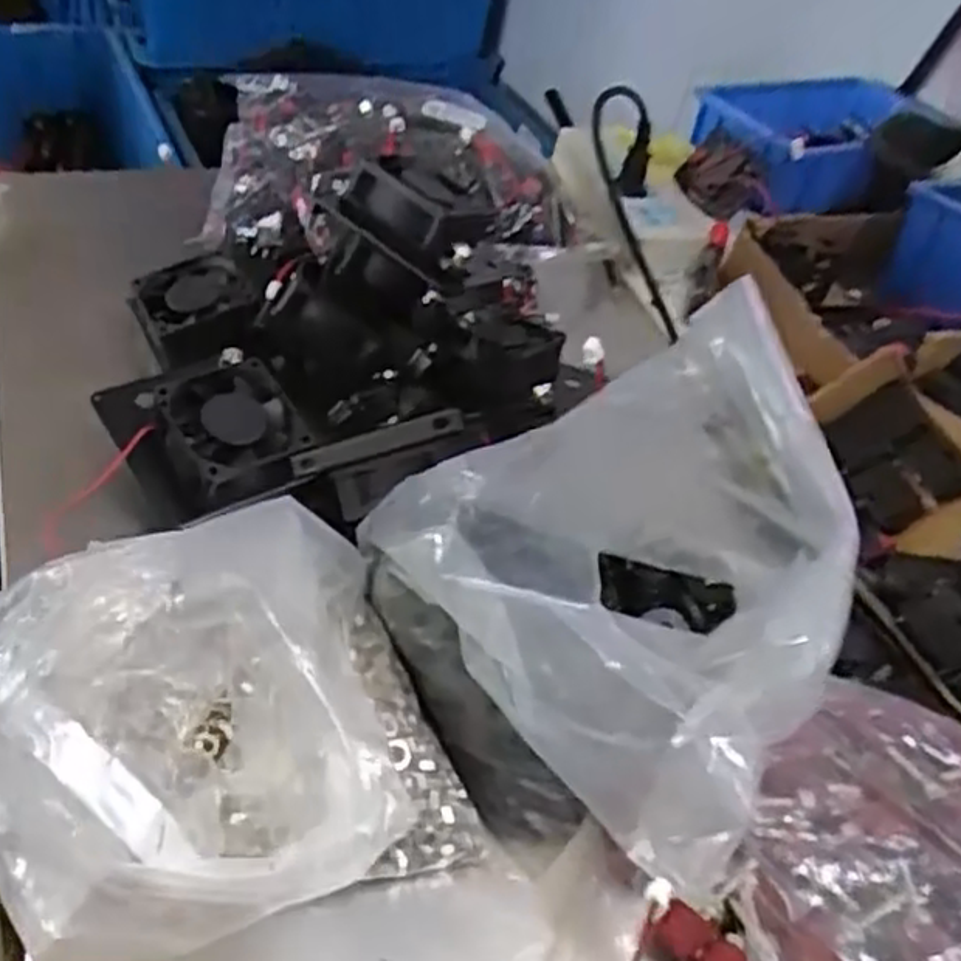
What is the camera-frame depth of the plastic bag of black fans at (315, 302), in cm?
58.5
